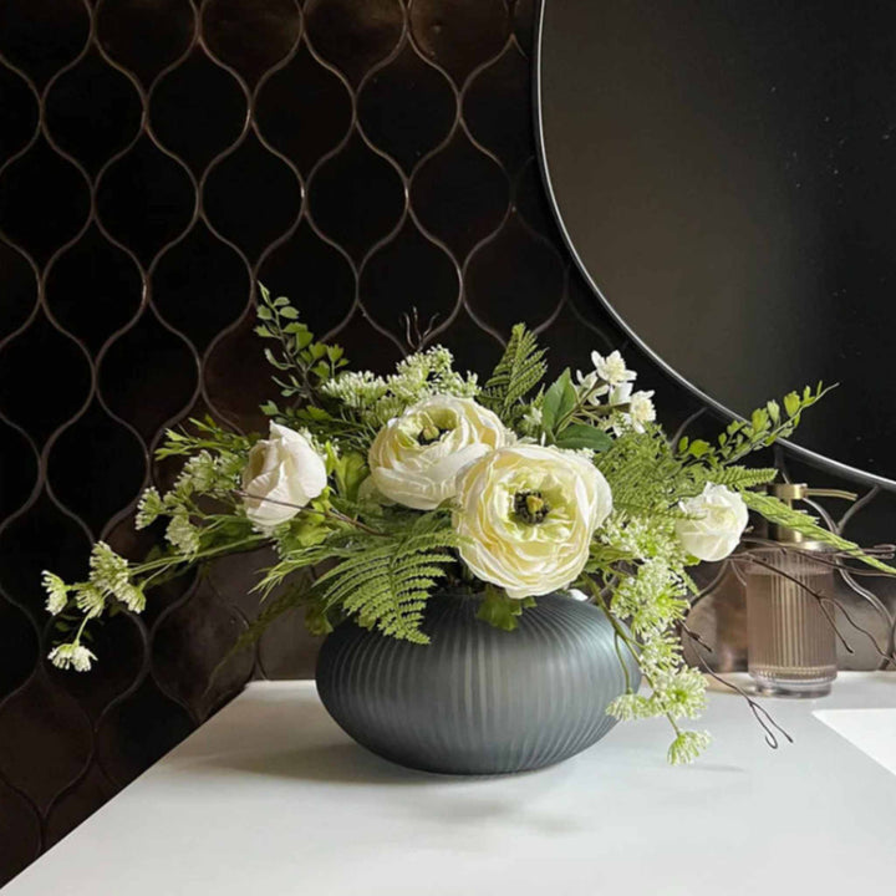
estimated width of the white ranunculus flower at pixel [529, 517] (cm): 10
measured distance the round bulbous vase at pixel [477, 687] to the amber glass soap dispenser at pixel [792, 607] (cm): 39
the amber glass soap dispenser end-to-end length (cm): 18
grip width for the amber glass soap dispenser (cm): 7
